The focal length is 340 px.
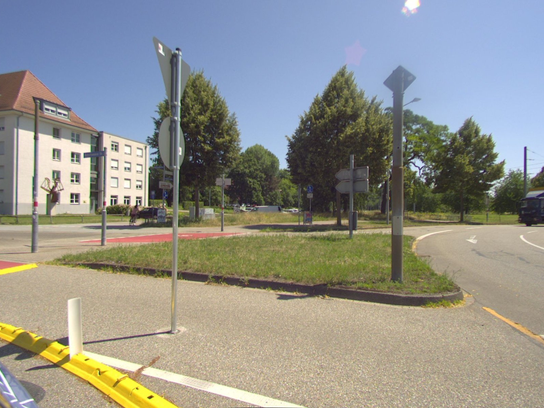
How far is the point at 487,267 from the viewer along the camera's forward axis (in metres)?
8.39

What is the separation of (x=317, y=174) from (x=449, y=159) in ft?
71.9

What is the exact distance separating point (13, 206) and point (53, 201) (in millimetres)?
4114

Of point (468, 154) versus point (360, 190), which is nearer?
point (360, 190)

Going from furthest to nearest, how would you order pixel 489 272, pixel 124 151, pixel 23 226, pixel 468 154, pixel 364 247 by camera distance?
pixel 124 151 > pixel 468 154 > pixel 23 226 > pixel 364 247 > pixel 489 272

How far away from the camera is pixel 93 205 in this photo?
162ft

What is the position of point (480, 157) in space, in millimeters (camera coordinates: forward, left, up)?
(36432, -22196, 4827)

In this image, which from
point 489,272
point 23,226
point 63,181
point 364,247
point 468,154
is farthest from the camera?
point 63,181

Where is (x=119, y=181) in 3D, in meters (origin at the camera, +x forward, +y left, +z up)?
(53.35, 24.17, 3.45)

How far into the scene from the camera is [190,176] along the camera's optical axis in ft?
90.7

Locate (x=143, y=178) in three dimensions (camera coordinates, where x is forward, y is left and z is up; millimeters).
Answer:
(58919, 22341, 4344)

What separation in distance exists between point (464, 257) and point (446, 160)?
3141 cm

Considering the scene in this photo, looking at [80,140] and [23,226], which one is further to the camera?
[80,140]

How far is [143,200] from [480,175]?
50202mm

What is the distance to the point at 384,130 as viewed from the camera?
24958 millimetres

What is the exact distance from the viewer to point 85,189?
4704 centimetres

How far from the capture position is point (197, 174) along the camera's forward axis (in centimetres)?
2732

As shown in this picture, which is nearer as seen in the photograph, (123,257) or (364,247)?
(123,257)

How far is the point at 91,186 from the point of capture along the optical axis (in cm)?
4815

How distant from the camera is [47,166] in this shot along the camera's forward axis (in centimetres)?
4165

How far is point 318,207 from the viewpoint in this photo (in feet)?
131

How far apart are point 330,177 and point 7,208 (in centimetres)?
3650

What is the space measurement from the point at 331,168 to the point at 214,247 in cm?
1745
